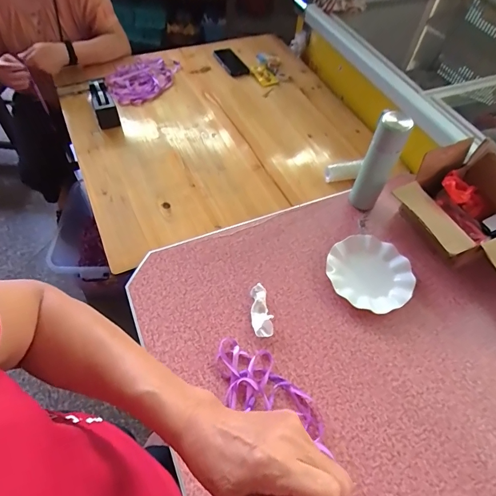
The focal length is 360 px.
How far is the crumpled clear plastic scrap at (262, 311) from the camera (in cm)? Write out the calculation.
Opposite edges: (260, 283), (260, 337)
Physical size across the line of sight ≈ 11.0 cm
Apparent size = 337 - 283 = 54 px
Depth = focal length × physical size / apparent size = 360 × 11.0 / 54 = 73.3 cm
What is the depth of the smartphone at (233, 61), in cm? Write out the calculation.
Opposite edges: (218, 49), (243, 75)
Physical size across the line of sight ≈ 12.4 cm
Apparent size = √((243 - 218)² + (75 - 49)²) = 36 px
Depth = focal length × physical size / apparent size = 360 × 12.4 / 36 = 124.0 cm
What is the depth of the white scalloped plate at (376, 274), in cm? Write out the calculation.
Opposite edges: (326, 275), (414, 275)
Physical size across the line of sight ≈ 19.3 cm
Apparent size = 414 - 326 = 88 px
Depth = focal length × physical size / apparent size = 360 × 19.3 / 88 = 79.0 cm
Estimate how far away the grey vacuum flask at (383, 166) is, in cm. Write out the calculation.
Opposite edges: (400, 113), (356, 208)
Physical size across the line of sight ≈ 23.5 cm
Apparent size = √((400 - 356)² + (208 - 113)²) = 105 px
Depth = focal length × physical size / apparent size = 360 × 23.5 / 105 = 80.6 cm
